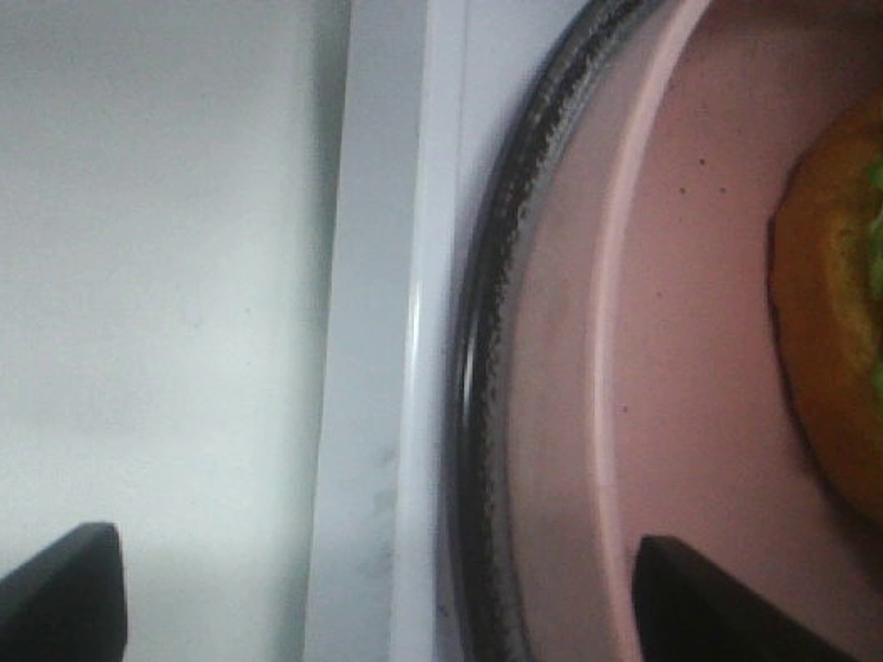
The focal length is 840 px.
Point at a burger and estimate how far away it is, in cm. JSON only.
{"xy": [846, 250], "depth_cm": 15.2}
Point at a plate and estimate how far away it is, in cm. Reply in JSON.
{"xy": [652, 121], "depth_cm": 11.0}
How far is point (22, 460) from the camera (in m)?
0.142
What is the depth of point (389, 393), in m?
0.135
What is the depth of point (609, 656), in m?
0.097
